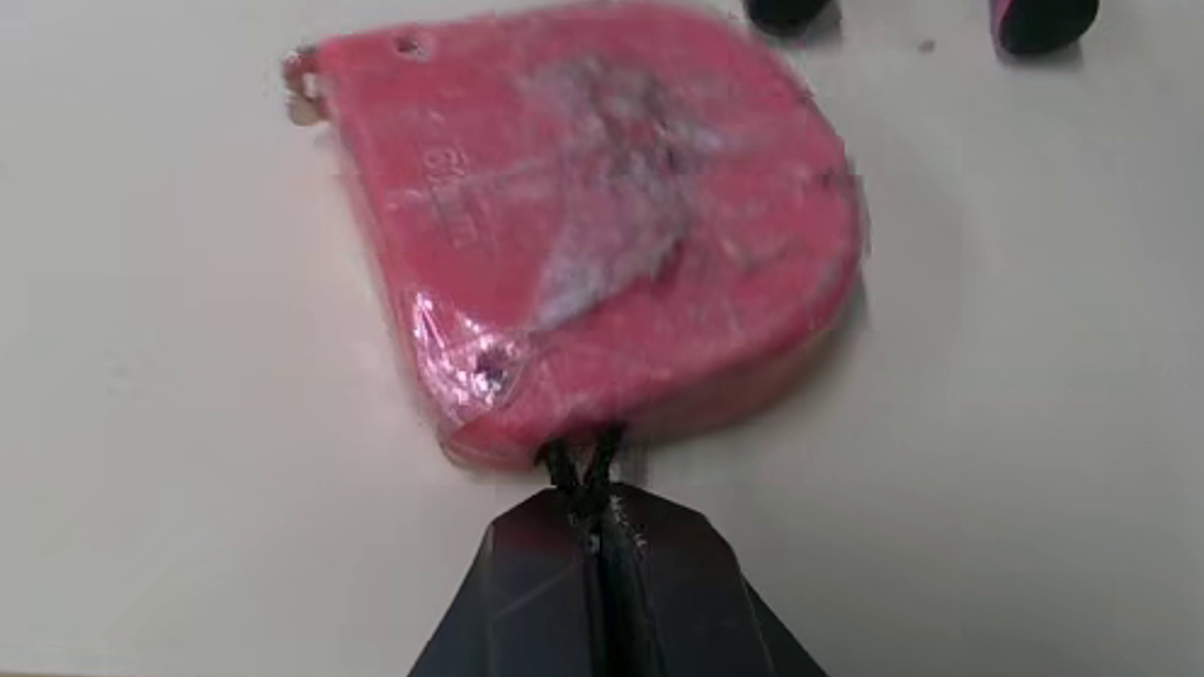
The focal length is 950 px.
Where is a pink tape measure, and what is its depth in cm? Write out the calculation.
Position in the image: (593, 205)
Edges: (373, 265), (847, 159)
Span in pixels = √((847 − 373)² + (265 − 159)²) = 486 px
Actual span ≈ 5.6 cm
Depth = focal length × actual span ÷ span in pixels = 950 × 5.6 ÷ 486 = 10.9 cm
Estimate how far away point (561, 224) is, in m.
0.102
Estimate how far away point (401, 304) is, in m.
0.100
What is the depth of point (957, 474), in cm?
10.8
